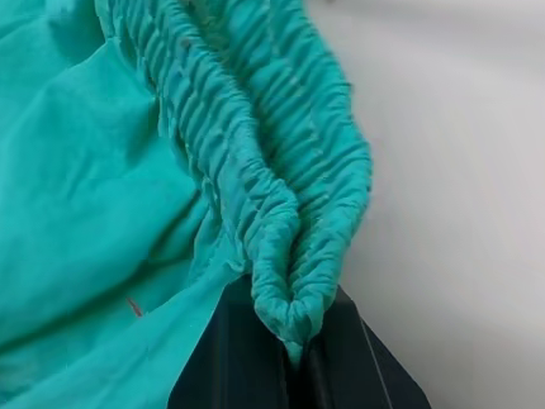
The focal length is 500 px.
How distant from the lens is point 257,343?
0.216 ft

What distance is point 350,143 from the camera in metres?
0.084

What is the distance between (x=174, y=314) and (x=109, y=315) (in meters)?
0.021

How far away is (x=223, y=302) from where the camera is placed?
0.071 m

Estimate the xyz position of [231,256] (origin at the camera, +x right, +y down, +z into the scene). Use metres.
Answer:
(-0.008, 0.010, 0.097)

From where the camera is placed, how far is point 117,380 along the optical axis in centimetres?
9.9

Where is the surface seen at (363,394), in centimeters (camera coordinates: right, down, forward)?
(1.1, 2.4, 6.3)

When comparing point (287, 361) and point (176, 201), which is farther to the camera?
point (176, 201)

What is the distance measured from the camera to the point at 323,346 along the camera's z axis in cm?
6.7

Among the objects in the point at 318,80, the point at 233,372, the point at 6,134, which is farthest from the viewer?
the point at 6,134

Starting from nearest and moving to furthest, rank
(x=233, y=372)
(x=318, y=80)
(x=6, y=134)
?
1. (x=233, y=372)
2. (x=318, y=80)
3. (x=6, y=134)

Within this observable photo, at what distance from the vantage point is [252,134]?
8.9 centimetres

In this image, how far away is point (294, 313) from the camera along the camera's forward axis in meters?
0.068

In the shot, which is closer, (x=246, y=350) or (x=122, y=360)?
(x=246, y=350)

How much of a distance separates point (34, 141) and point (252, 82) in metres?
0.059

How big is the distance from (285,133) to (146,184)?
0.126 feet

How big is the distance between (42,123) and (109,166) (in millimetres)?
22

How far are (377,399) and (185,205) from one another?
0.062 m

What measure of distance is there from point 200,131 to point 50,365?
0.065 meters

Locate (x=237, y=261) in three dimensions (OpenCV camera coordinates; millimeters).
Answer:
(-7, 11, 94)

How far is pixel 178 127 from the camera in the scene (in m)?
0.108

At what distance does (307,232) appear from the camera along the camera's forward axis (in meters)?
0.077

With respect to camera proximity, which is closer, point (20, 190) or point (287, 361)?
point (287, 361)
